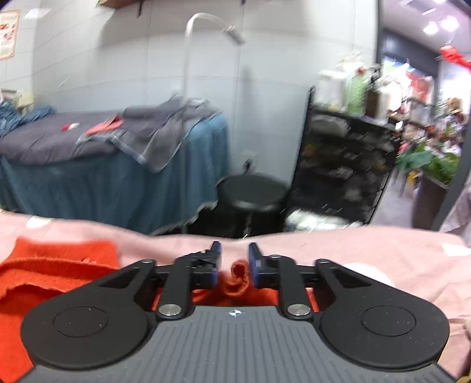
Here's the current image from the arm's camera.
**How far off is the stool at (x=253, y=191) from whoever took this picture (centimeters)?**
Around 89 centimeters.

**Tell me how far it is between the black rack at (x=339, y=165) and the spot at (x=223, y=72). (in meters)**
It's about 0.84 meters.

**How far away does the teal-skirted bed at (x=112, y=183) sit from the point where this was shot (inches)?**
27 inches, roughly.

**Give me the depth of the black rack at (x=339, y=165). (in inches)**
Depth: 30 inches.

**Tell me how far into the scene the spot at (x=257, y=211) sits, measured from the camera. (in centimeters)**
Estimated at 81 centimeters.

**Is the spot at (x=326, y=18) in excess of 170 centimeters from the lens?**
No.

